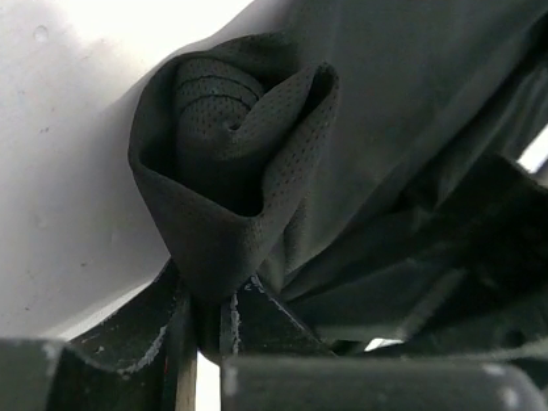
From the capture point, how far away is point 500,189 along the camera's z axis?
0.224m

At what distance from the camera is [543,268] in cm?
20.4

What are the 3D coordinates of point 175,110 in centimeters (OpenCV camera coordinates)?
(-2.1, -2.0, 10.6)

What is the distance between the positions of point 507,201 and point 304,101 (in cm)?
13.9

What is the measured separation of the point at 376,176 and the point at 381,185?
0.62 inches

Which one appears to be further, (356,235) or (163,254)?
(356,235)

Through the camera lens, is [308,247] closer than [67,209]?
No

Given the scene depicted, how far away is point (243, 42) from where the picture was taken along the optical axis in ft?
0.356

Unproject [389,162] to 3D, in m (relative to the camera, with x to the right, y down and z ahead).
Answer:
(0.041, -0.016, 0.188)

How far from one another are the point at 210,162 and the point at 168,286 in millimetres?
27

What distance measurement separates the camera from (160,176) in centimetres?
10.3

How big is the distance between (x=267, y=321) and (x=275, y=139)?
0.041 metres

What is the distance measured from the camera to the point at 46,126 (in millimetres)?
89

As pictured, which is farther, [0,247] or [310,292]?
[310,292]

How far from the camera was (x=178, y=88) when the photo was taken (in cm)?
10.5

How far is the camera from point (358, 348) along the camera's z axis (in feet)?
0.785

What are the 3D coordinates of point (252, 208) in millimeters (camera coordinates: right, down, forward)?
(-5, 1, 116)

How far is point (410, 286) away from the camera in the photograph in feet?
0.731

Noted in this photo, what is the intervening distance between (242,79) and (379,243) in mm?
133

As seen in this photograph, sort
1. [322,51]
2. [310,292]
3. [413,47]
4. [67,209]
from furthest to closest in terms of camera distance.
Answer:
1. [310,292]
2. [413,47]
3. [322,51]
4. [67,209]

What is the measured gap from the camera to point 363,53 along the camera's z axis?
0.144m

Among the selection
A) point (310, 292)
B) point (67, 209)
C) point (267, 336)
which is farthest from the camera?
point (310, 292)

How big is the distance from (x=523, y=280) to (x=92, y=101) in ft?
0.588
